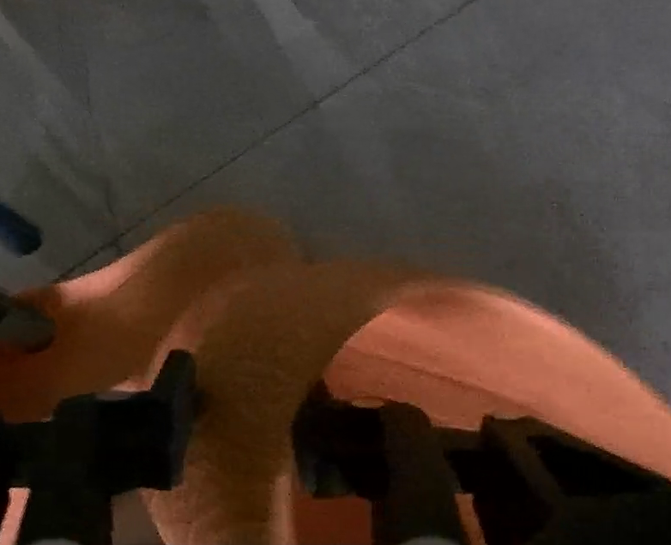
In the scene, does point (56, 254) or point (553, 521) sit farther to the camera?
point (56, 254)

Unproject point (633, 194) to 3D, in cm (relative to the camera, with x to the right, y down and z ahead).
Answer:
(13.0, -3.1, 25.5)

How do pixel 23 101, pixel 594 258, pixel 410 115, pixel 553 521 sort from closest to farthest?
1. pixel 553 521
2. pixel 594 258
3. pixel 410 115
4. pixel 23 101

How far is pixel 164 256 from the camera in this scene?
0.312m

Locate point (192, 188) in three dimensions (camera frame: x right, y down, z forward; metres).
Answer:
(-0.089, -0.053, 0.390)

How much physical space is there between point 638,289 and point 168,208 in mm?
277

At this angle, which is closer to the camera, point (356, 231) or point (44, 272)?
point (356, 231)

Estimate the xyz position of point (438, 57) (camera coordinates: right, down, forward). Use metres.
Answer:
(0.064, -0.126, 0.362)

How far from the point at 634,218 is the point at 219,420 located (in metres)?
0.204

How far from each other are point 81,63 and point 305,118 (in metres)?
0.358

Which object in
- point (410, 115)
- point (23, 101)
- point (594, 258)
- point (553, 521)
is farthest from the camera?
point (23, 101)

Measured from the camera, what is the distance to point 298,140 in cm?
37.2

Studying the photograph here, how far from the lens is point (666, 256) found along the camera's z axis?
232 mm

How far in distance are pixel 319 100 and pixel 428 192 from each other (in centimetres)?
11.9

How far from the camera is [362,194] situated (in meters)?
0.325

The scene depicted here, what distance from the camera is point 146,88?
0.504 metres

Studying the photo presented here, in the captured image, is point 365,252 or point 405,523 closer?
point 405,523

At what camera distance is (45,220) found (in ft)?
1.479

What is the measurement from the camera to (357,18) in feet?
1.400

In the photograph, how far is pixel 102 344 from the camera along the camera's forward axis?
0.295 meters

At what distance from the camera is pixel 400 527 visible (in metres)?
0.065

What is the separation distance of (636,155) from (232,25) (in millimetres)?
360

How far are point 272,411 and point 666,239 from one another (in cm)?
19.5
